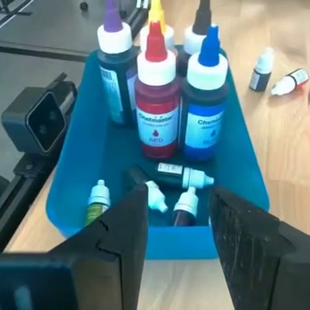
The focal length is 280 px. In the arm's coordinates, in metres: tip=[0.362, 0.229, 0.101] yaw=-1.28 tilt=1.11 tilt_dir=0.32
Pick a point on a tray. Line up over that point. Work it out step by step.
Tray: at (71, 194)
Where the gripper would land: (176, 289)
Error right in the picture: about -0.068 m
Error up in the picture: about 0.046 m
Picture right, in the arm's axes = (cos(yaw), sin(yaw)) = (cos(-1.28), sin(-1.28)) = (0.287, -0.958)
Picture up, in the arm's axes = (-sin(yaw), cos(yaw)) = (0.958, 0.287)
Move = error right * picture right + error up * picture up = -0.068 * (0.287, -0.958) + 0.046 * (0.958, 0.287) = (0.025, 0.078) m
Target = tip + move = (0.362, 0.229) + (0.025, 0.078) = (0.387, 0.307) m
Length of the move = sqrt(0.025^2 + 0.078^2) = 0.082 m
Lined up before moving (within 0.02 m)? 0.082 >= 0.02, so no
